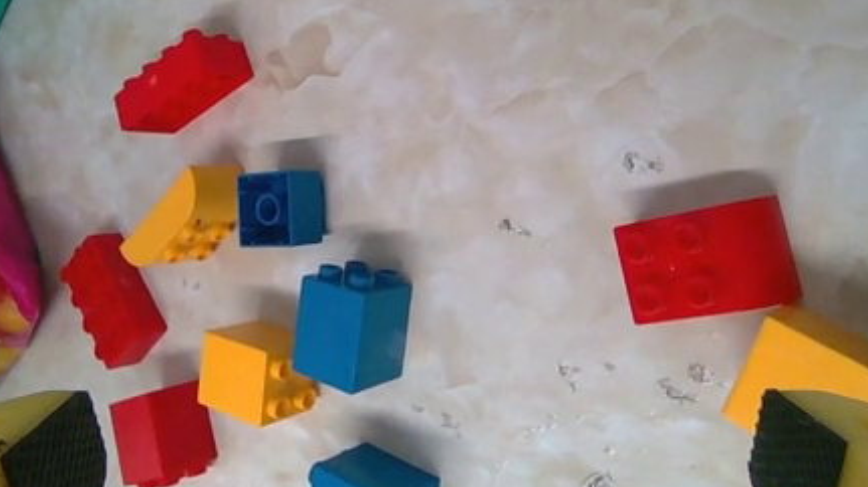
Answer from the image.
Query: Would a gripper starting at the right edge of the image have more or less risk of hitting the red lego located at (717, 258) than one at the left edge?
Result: More.
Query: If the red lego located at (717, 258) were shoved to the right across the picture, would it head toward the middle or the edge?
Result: The edge.
